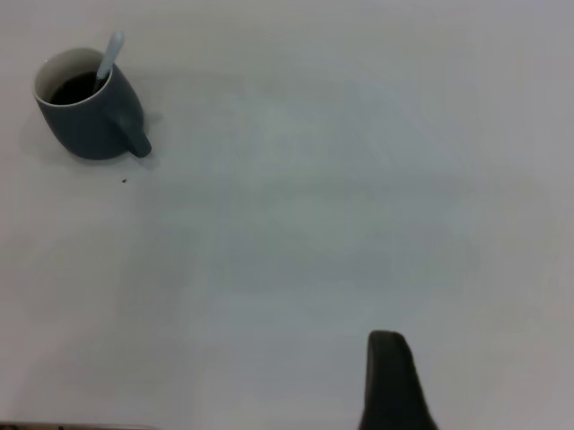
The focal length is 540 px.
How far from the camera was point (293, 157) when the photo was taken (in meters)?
0.587

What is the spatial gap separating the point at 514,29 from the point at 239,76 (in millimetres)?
334

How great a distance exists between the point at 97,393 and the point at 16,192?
0.806 feet

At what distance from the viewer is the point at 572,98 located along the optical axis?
1.976 ft

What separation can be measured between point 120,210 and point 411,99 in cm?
34.0

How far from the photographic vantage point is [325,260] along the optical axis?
1.722 feet

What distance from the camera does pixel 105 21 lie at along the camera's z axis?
0.712 meters

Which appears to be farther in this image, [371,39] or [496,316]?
[371,39]

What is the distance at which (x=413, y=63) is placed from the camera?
0.643 metres

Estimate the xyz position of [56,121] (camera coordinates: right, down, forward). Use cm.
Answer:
(-22.7, -9.9, 55.4)

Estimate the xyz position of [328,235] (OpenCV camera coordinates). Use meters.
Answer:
(0.046, 0.015, 0.538)

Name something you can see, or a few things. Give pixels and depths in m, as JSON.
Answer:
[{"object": "cup", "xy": [91, 112], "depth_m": 0.542}]

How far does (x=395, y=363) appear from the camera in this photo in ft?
0.350

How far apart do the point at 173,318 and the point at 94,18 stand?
0.437 metres

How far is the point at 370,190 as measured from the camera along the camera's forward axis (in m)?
0.561

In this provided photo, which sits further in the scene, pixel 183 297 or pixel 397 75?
pixel 397 75

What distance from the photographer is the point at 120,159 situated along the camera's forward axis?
0.600 metres

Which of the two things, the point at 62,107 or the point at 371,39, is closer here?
the point at 62,107
